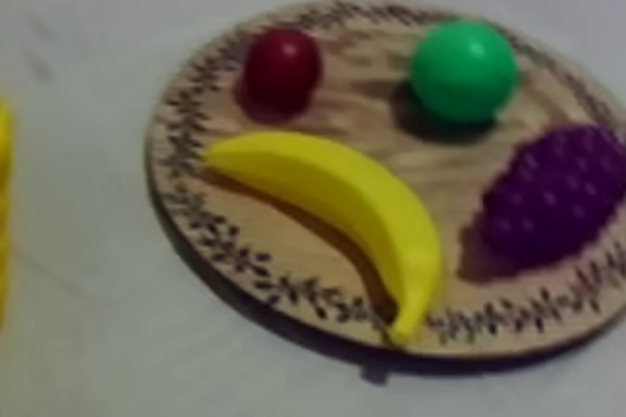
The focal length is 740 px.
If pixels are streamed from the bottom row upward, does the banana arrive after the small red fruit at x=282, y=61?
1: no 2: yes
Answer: 1: no
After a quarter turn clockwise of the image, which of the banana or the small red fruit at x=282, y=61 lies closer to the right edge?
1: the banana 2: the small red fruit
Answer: 2: the small red fruit
